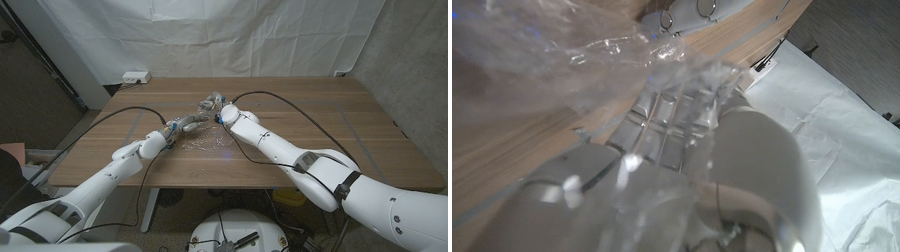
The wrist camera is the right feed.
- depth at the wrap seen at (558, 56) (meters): 0.106
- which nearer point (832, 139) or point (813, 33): point (832, 139)
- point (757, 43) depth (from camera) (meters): 0.405
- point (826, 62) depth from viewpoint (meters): 1.436
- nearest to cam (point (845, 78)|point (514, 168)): point (514, 168)
